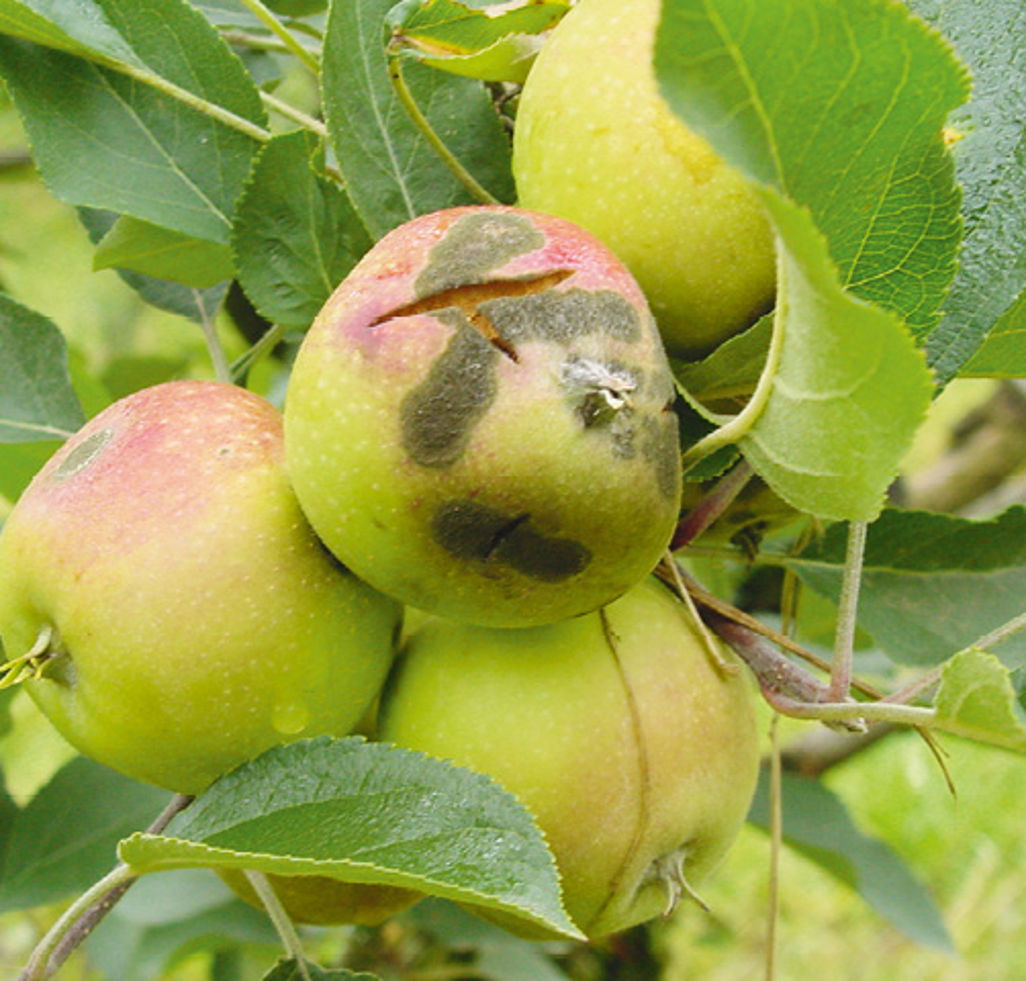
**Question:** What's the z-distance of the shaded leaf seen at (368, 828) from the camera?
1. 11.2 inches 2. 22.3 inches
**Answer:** 1

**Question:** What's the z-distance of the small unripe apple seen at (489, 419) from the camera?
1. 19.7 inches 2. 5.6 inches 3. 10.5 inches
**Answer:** 3

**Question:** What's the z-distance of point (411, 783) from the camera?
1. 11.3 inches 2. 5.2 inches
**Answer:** 1

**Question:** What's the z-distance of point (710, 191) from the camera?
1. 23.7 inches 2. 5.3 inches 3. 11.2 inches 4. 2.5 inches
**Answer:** 3

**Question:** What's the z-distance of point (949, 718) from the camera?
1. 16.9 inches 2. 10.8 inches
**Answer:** 2

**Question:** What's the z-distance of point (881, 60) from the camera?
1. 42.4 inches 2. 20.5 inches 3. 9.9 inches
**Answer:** 3

